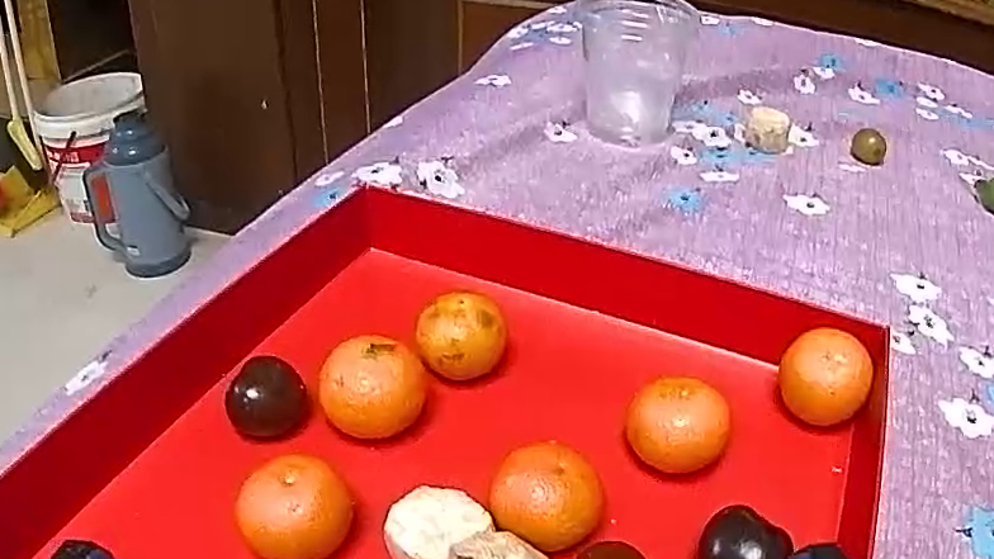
<question>Could you tell me whether the dark round fruit at (x=266, y=401) would fit into a gap 0.06 m wide?
Options: No | Yes</question>
<answer>Yes</answer>
<question>Next, the distance between the red tray at (x=147, y=469) and the dark round fruit at (x=266, y=401).
Options: 0.074 m | 0.049 m</question>
<answer>0.049 m</answer>
